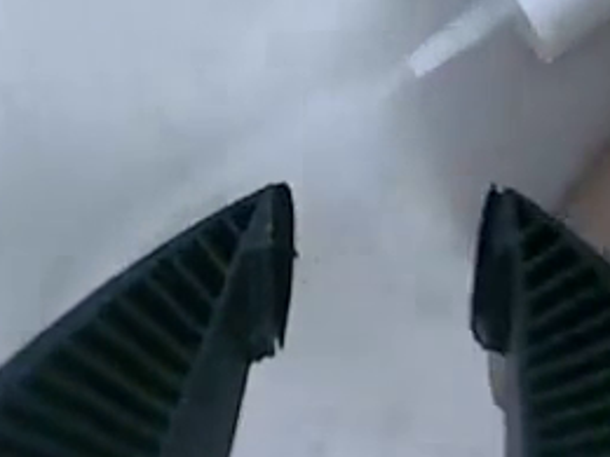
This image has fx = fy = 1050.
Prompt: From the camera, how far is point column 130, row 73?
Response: Maybe 18.9 centimeters.

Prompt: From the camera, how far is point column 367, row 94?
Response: Maybe 18.7 centimeters.

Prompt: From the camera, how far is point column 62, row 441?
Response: Maybe 9.7 centimeters.

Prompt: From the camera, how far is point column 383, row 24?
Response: Maybe 18.4 centimeters.

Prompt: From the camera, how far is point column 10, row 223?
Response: Maybe 19.4 centimeters.

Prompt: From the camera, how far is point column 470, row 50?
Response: Maybe 18.5 centimeters.

